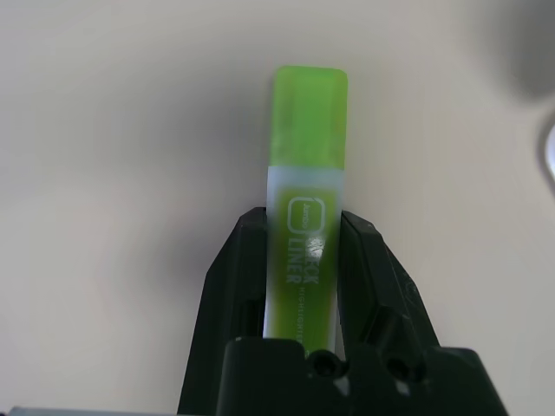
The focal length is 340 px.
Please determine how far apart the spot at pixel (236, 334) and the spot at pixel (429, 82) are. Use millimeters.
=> Around 107 mm, point to point.
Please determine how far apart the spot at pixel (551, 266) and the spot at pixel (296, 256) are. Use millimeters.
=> Around 90 mm, point to point.
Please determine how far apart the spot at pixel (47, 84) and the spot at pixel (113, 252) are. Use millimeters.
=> Around 64 mm, point to point.
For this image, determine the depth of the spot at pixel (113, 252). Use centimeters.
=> The camera is 11.9 cm from the spot at pixel (113, 252).
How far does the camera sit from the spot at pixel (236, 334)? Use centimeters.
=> Around 7.0 cm.
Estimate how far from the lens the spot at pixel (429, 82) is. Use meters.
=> I'd say 0.121 m.
